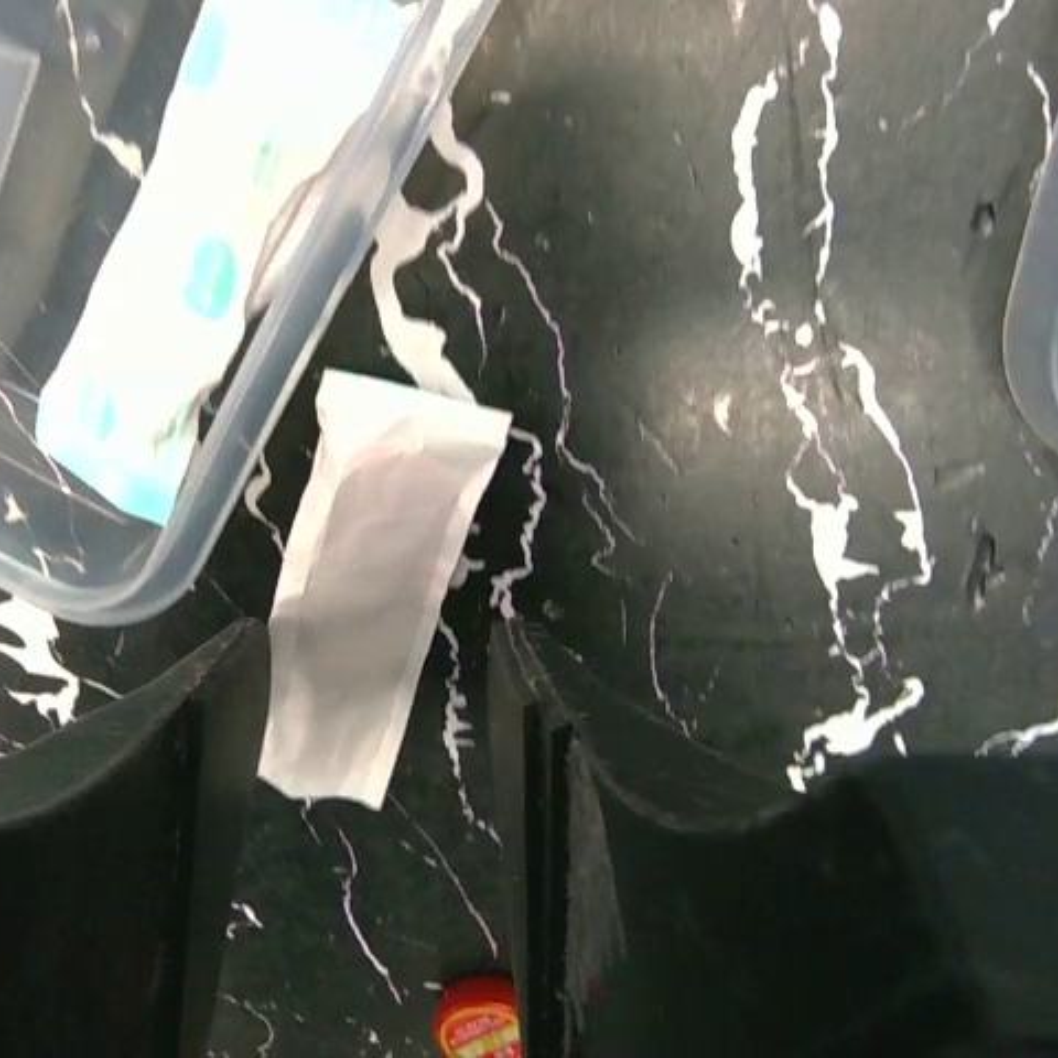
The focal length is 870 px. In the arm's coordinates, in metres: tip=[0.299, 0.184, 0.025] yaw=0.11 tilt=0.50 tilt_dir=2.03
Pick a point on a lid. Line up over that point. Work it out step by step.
Lid: at (479, 1023)
Going straight down, the gripper lands at: (387, 610)
Gap right in the picture ≈ 0.021 m
Gap up in the picture ≈ -0.104 m
Picture right, in the arm's axes = (cos(yaw), sin(yaw)) = (cos(0.11), sin(0.11)) = (0.994, 0.110)
Picture up, in the arm's axes = (-sin(yaw), cos(yaw)) = (-0.110, 0.994)
Move = gap right × picture right + gap up × picture up = 0.021 × (0.994, 0.110) + (-0.104) × (-0.110, 0.994) = (0.032, -0.101) m
Goal = tip + move = (0.299, 0.184) + (0.032, -0.101) = (0.331, 0.083) m
Distance to move = √(0.032² + (-0.101)²) = 0.106 m
Already lined up (within 0.02 m)? 0.106 ≥ 0.02, so no
